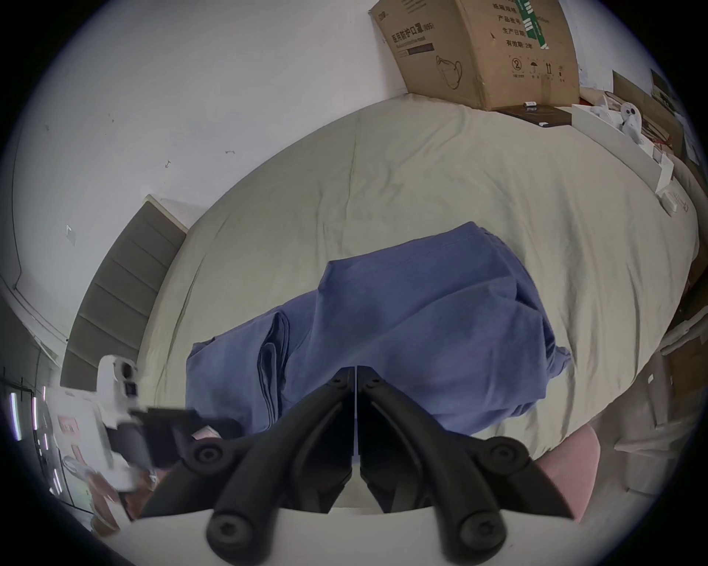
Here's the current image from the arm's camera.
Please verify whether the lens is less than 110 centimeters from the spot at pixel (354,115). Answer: Yep.
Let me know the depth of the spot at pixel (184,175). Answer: Approximately 80.7 centimeters.
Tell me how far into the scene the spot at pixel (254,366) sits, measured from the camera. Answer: Approximately 22.5 centimeters.
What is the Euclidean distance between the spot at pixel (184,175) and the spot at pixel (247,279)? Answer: Approximately 106.8 centimeters.
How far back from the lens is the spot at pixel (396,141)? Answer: Approximately 39.0 centimeters.
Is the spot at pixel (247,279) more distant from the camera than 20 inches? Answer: Nope.
